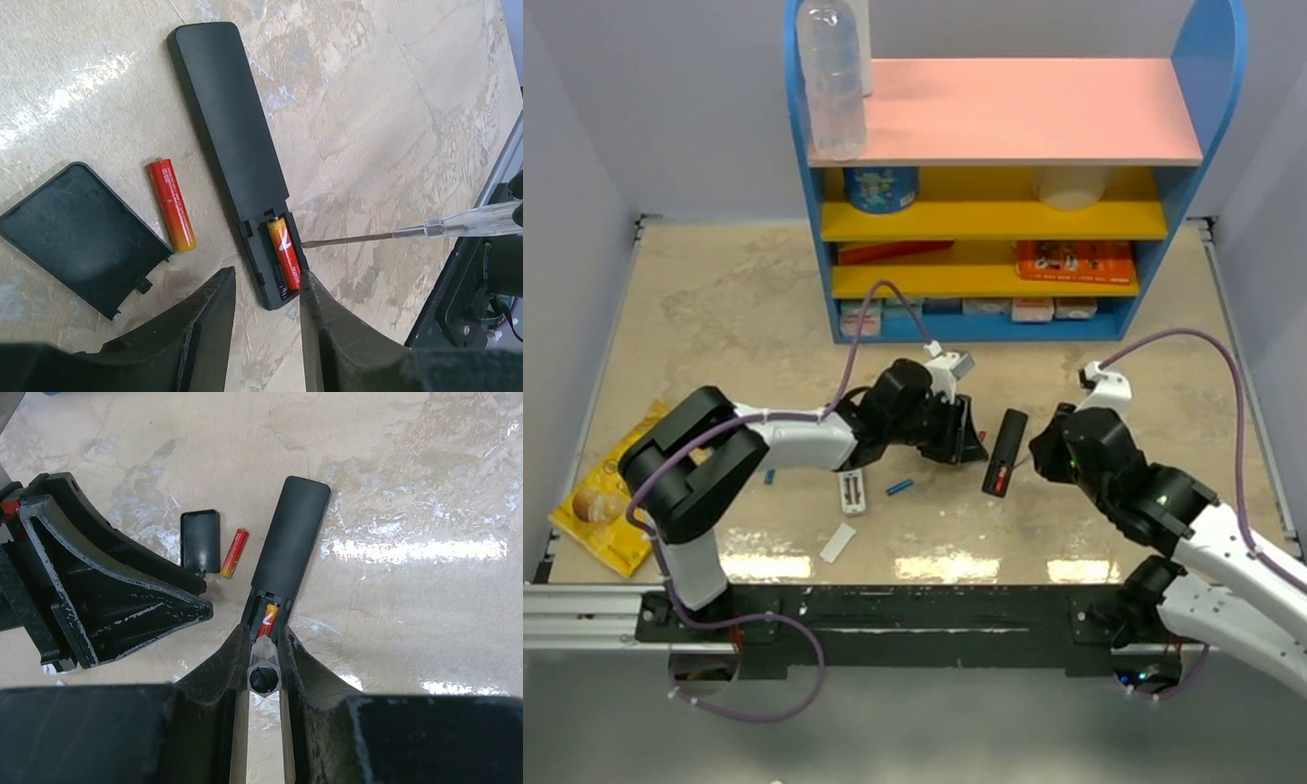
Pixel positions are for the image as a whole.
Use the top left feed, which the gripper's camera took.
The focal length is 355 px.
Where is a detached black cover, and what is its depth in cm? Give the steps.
Position in the image: (81, 235)
Edge pixels: (35, 190), (133, 289)
Size in pixels = sqrt((133 - 35)^2 + (289 - 190)^2) = 139 px
Physical size ≈ 5.4 cm
Depth = focal length * physical size / size in pixels = 355 * 5.4 / 139 = 13.8 cm
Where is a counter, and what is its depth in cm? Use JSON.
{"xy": [399, 108], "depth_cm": 28.6}
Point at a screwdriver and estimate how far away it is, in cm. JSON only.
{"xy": [467, 218], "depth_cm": 14.6}
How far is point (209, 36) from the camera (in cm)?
16.6
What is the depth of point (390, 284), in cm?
28.5
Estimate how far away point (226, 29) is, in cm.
17.1
